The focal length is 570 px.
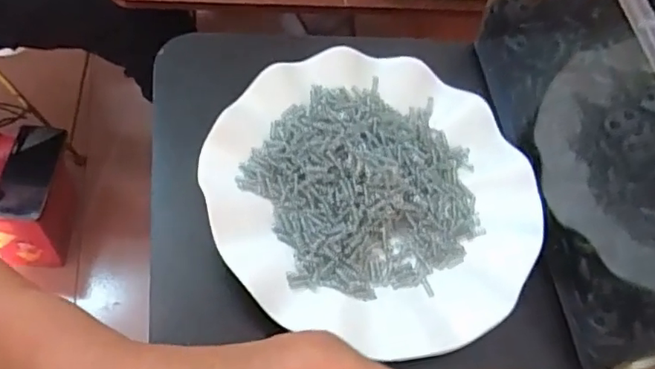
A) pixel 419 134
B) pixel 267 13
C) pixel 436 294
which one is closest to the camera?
pixel 436 294

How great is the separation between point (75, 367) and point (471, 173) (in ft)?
0.790

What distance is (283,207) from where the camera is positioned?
1.024 feet

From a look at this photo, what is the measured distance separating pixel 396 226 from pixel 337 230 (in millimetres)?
37

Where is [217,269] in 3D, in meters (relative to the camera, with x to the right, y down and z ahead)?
(-0.057, 0.044, 0.292)

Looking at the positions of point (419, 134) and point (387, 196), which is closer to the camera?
point (387, 196)

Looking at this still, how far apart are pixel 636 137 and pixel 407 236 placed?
0.450 feet

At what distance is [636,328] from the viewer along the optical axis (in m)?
0.305

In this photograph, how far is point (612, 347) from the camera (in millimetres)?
303

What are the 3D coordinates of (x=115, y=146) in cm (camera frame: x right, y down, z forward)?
(-45.9, -8.3, 120.8)

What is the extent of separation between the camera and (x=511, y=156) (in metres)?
0.346

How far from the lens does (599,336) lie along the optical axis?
30.7 cm

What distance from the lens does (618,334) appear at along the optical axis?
305 mm

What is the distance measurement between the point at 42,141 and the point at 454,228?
3.106 feet

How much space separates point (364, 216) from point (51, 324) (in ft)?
0.533

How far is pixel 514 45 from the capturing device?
36.0 centimetres

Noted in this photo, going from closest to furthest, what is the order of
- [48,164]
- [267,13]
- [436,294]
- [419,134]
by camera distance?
[436,294]
[419,134]
[267,13]
[48,164]

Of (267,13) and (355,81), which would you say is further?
(267,13)

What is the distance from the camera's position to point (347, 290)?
294 mm

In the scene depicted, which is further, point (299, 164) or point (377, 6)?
point (377, 6)

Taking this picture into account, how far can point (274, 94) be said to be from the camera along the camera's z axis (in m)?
0.336

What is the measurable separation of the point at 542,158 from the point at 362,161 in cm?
11.5

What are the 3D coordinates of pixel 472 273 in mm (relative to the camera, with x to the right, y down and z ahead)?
(80, 49, 315)
